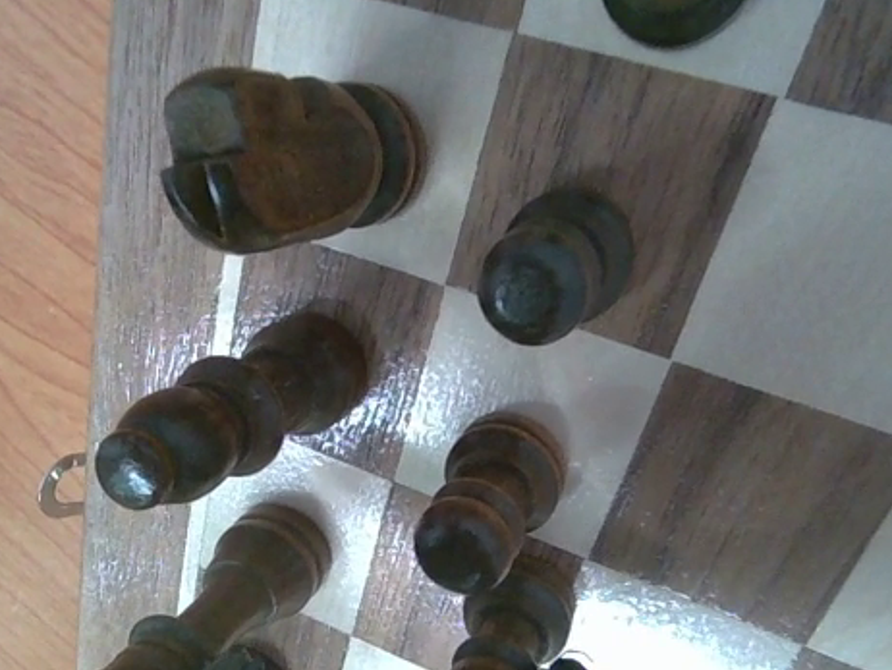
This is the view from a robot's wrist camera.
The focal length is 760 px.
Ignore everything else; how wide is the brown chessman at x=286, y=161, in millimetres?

16

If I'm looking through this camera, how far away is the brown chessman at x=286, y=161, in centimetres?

6.9

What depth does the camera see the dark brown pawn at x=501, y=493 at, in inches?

3.4

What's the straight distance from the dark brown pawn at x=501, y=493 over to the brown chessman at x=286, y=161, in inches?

1.7

